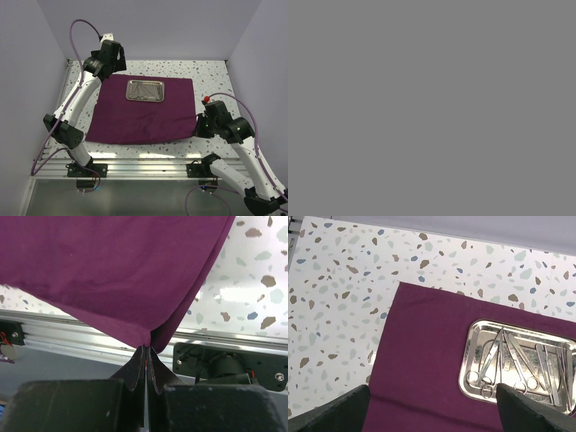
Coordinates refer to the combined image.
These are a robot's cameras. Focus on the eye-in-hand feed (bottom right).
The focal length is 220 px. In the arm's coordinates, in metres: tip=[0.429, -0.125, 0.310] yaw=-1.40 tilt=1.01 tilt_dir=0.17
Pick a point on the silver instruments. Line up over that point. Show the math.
Silver instruments: at (513, 353)
Spot straight below the gripper: (437, 387)
Gap right in the picture ≈ 0.156 m
Gap up in the picture ≈ 0.069 m
Picture right, in the arm's axes = (cos(yaw), sin(yaw)) = (cos(-1.40), sin(-1.40)) = (0.170, -0.985)
Picture up, in the arm's axes = (-sin(yaw), cos(yaw)) = (0.985, 0.170)
Move = gap right * picture right + gap up * picture up = 0.156 * (0.170, -0.985) + 0.069 * (0.985, 0.170) = (0.094, -0.142) m
New position = tip + move = (0.429, -0.125) + (0.094, -0.142) = (0.523, -0.267) m
Distance to move = sqrt(0.094^2 + (-0.142)^2) = 0.170 m
Lined up before the move (within 0.02 m)? 0.170 >= 0.02, so no
